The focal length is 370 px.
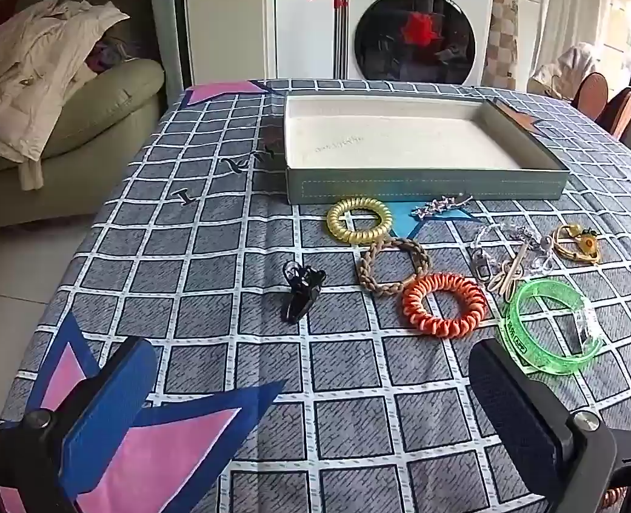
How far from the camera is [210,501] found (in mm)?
145

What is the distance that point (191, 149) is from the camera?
40.6cm

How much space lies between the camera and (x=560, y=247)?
27.4 centimetres

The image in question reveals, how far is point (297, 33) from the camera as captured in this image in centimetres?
127.2

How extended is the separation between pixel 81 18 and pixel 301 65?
87.4 cm

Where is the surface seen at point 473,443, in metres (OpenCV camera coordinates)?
(0.082, 0.099, 0.166)

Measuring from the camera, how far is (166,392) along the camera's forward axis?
19.0cm

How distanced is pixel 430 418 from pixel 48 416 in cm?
17.4

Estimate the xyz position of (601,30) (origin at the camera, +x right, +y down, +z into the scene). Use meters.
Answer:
(1.060, -0.802, 0.874)

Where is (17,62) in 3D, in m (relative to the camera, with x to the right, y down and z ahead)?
(-0.851, -0.535, 0.699)

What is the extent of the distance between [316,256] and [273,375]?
10.0 centimetres

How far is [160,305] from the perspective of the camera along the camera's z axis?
0.239 metres

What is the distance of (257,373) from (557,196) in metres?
0.339

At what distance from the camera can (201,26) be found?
0.986 meters

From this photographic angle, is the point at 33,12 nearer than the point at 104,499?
No

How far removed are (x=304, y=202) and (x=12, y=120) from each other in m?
0.963

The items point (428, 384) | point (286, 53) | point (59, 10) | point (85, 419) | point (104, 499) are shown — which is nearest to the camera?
point (85, 419)

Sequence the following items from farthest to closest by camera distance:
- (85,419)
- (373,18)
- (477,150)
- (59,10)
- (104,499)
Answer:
(373,18)
(59,10)
(477,150)
(104,499)
(85,419)

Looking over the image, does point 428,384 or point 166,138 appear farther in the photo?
point 166,138

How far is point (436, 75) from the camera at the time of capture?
1323 millimetres

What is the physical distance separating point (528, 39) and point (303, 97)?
150.9cm

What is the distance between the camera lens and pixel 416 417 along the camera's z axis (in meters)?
0.180
